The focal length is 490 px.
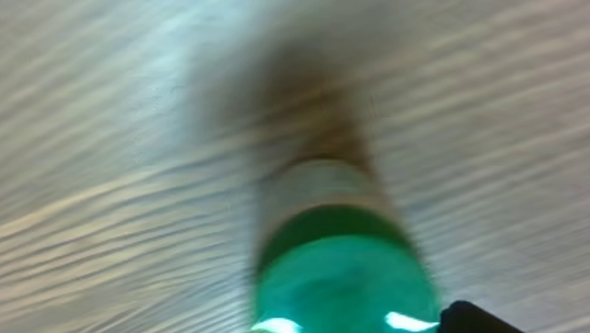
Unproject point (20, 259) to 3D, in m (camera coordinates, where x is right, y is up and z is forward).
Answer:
(-0.150, -0.052, 0.250)

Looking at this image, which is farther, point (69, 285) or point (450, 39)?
point (69, 285)

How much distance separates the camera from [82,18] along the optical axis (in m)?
0.213

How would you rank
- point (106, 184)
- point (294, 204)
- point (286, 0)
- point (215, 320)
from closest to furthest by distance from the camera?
point (294, 204) < point (286, 0) < point (106, 184) < point (215, 320)

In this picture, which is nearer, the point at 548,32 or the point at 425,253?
the point at 548,32

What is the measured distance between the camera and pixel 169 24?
8.53 inches

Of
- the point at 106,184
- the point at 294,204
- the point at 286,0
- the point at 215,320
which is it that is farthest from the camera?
the point at 215,320

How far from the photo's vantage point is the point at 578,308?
0.271 metres

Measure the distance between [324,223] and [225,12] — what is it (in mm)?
108

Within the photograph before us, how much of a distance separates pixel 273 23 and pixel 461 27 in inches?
3.25

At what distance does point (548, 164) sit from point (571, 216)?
0.095 ft

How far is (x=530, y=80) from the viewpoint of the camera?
233 mm

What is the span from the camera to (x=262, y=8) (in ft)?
0.712

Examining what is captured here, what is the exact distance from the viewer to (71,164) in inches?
9.24

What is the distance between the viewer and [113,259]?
0.827 ft

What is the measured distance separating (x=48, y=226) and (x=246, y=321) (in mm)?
118

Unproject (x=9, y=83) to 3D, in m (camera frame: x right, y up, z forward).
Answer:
(-0.140, 0.041, 0.220)

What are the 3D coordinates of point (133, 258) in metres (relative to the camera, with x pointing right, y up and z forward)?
(-0.086, -0.049, 0.252)

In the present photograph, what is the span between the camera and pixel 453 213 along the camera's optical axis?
0.825 ft

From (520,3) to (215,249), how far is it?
0.592 feet

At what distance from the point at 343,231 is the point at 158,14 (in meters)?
0.130

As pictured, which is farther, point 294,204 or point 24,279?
point 24,279

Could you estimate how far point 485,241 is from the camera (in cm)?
25.7
